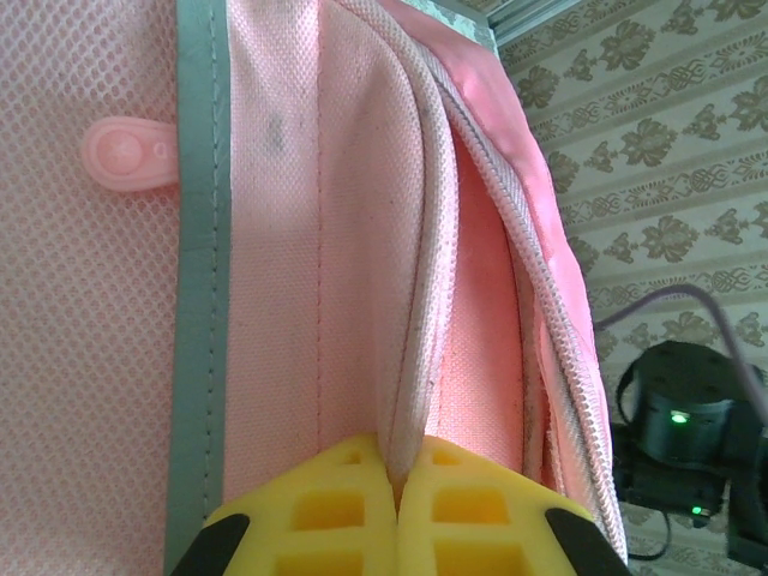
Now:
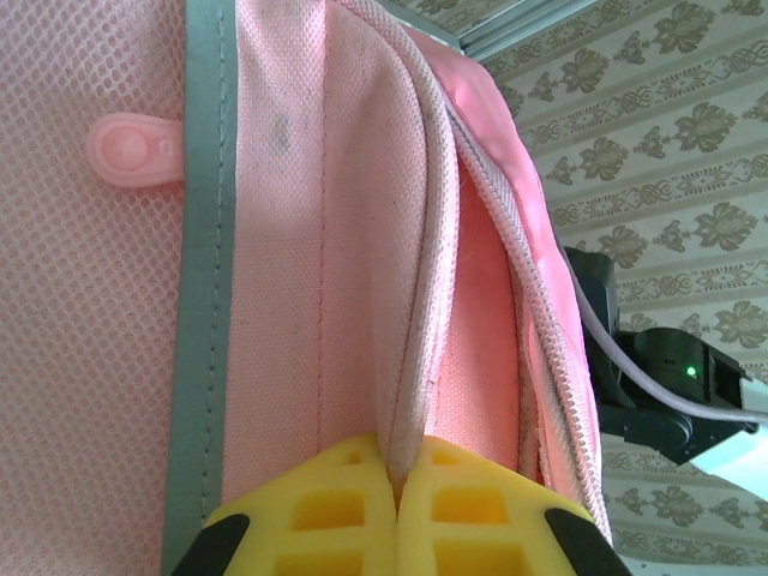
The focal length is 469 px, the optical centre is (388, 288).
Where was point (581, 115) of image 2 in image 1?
[623, 95]
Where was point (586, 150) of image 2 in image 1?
[628, 133]
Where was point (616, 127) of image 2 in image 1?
[663, 107]
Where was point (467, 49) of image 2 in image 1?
[496, 28]
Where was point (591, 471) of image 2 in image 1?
moved
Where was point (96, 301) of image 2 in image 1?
moved
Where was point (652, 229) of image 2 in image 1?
[704, 219]
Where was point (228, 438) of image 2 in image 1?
moved
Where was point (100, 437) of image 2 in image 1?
moved
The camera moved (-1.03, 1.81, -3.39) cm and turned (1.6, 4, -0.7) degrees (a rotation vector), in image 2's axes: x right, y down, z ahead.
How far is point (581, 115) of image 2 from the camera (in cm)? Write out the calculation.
Same point in image 1: (623, 95)
Lens distortion: small
With the camera's turn undone = (623, 95) rotated by (-1.6, -4, 0.7) degrees = (583, 118)
Disparity in y = 118 - 115 = 3 px, too small to triangulate
Depth ≈ 73.5 cm
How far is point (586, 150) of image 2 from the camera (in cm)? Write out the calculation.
Same point in image 1: (628, 133)
Lens distortion: small
With the camera's turn undone = (628, 133) rotated by (-1.6, -4, 0.7) degrees = (588, 155)
Disparity in y = 155 - 150 = 5 px, too small to triangulate
Depth ≈ 73.9 cm
